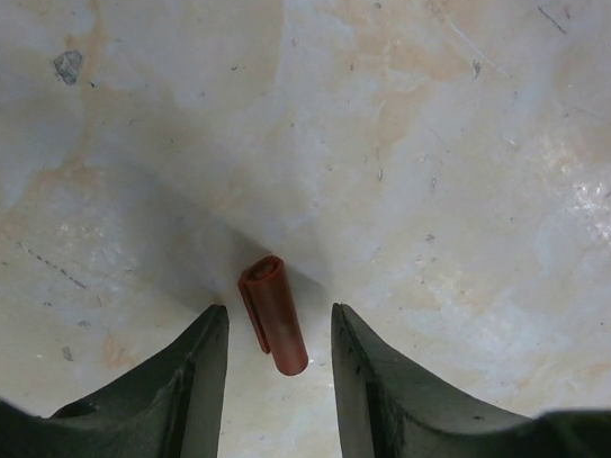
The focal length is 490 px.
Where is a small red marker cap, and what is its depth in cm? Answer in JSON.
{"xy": [273, 314], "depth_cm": 14.3}
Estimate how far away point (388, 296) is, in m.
0.159
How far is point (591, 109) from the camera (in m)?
0.136
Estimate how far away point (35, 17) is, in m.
0.102
